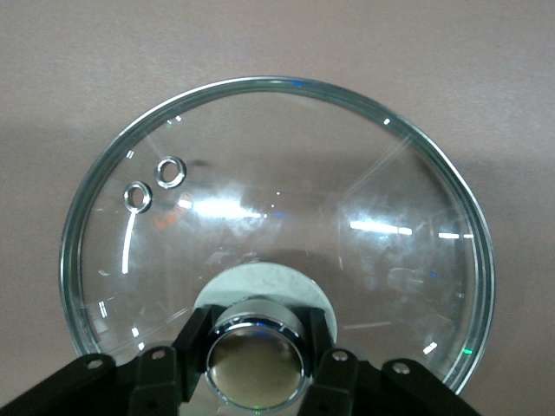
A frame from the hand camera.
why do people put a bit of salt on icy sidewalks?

salt lowers the freezing point of water, so it helps the ice melt.

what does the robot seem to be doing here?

gripping a lid by its knob

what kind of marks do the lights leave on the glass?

bright white glare spots and streaks

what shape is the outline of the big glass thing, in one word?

round

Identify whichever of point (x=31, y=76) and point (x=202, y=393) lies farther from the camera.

Point (x=202, y=393)

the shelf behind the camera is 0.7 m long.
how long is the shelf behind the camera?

the shelf is 0.7 m long.

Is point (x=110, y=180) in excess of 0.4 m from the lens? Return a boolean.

False

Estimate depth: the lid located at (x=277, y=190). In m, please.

0.183 m

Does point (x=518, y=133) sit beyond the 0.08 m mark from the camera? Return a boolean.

True

